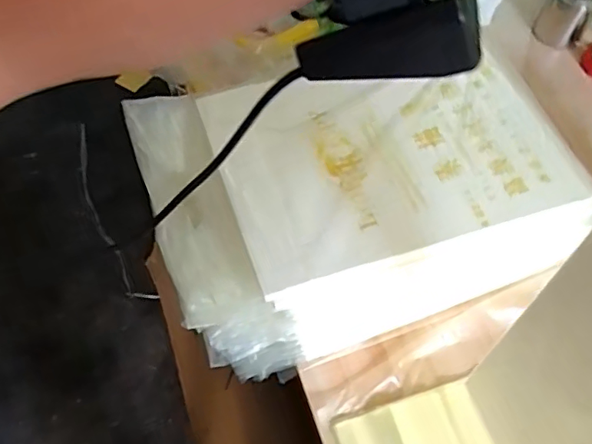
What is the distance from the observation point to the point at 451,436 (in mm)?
650

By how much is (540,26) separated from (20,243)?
4.676 ft

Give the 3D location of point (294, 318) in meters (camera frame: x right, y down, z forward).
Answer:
(-0.002, 0.100, 0.580)

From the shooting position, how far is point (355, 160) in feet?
2.00

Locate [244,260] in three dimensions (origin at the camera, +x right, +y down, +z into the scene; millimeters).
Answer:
(-51, 38, 556)

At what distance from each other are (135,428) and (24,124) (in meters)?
1.01

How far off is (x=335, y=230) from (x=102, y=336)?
114.8 cm

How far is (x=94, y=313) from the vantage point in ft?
5.06

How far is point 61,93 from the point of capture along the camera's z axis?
1746 millimetres

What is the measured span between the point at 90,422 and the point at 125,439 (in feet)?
0.32

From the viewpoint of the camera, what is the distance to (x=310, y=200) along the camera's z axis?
1.856ft

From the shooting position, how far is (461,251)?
59.8 centimetres

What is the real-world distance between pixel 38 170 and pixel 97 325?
26.34 inches

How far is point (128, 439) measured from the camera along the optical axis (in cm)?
139.1

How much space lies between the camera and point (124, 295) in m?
1.57

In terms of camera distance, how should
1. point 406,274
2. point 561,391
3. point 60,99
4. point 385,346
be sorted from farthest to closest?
point 60,99 > point 385,346 > point 406,274 > point 561,391

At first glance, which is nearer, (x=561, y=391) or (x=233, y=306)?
(x=561, y=391)

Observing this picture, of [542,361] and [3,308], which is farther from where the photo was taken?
[3,308]

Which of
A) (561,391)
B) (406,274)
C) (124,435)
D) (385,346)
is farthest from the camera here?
(124,435)

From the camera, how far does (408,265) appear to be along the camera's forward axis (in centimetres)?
57.4

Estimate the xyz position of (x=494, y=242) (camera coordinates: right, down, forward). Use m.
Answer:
(0.217, 0.022, 0.614)

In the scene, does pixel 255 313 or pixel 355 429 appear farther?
pixel 355 429

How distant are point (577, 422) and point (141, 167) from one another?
1.539 ft
